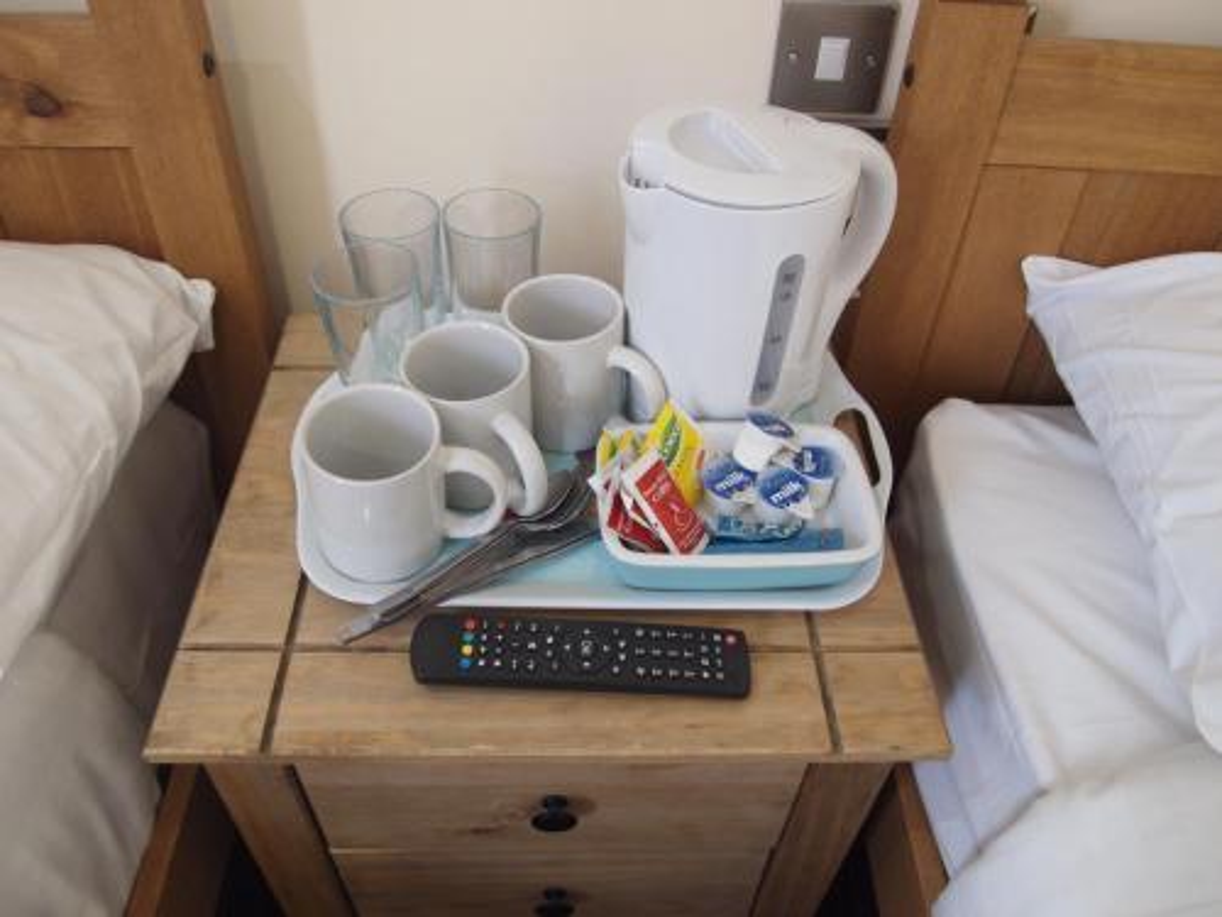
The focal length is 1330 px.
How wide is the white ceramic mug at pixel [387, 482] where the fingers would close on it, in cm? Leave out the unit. 8.7
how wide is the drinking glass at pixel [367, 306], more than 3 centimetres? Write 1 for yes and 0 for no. 1
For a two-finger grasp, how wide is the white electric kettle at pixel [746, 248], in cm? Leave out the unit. 18.5
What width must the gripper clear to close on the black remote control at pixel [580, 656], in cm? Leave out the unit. 3.7
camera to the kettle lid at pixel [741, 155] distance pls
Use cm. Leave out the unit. 78.8
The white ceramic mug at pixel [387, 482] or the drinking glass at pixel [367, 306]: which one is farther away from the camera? drinking glass
